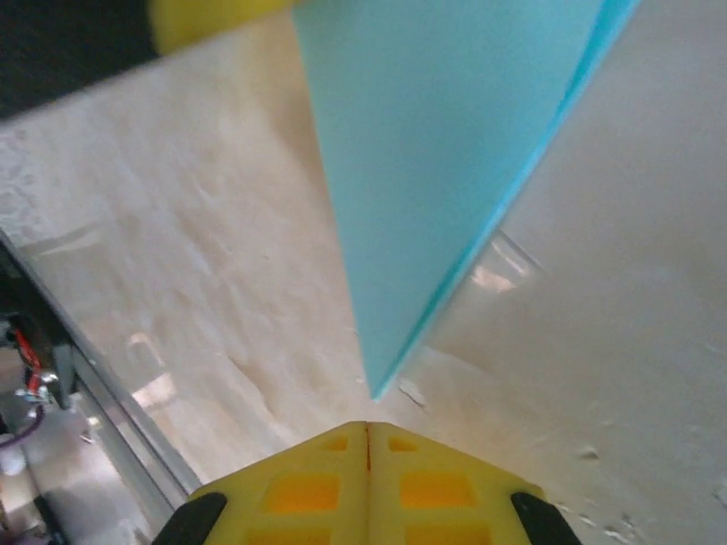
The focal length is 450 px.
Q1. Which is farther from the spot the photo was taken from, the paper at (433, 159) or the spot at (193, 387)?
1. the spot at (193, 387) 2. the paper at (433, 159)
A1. 1

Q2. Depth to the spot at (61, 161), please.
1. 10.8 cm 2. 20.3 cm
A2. 2

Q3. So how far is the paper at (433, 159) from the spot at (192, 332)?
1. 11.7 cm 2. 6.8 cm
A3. 1

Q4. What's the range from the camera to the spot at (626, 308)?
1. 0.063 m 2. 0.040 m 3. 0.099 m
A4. 1

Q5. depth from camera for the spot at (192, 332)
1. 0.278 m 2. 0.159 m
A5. 2

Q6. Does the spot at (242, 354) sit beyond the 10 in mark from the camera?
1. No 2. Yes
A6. 1

